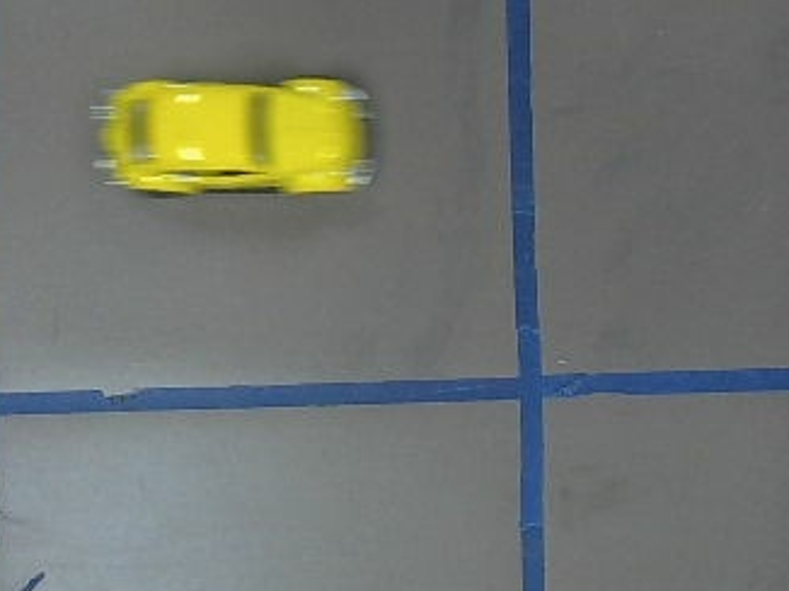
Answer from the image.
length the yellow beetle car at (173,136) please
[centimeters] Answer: About 11.9 centimeters.
